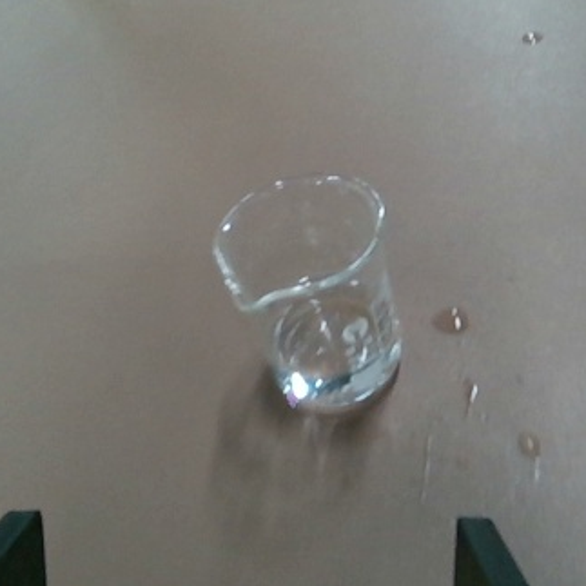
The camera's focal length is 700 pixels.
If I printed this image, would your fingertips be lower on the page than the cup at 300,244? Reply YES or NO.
YES
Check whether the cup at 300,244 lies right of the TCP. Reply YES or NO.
YES
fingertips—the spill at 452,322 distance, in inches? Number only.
4.0
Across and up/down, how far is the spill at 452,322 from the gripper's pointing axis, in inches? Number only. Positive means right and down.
2.4, -1.4
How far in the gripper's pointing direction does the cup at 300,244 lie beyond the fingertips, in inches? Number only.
4.7
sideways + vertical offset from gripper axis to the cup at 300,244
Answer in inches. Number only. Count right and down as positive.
0.4, -2.3
